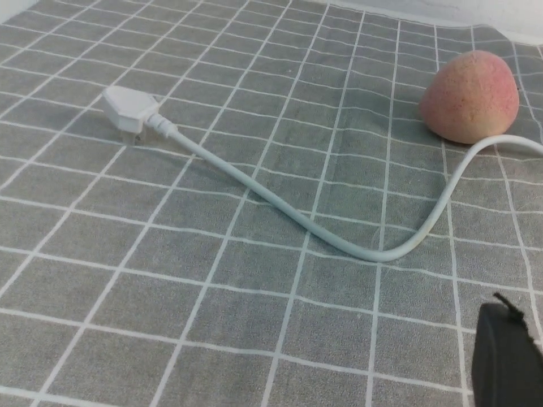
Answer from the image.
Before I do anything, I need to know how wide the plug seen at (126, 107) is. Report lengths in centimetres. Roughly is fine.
approx. 3 cm
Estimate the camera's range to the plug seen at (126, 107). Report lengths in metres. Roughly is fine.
approx. 0.34 m
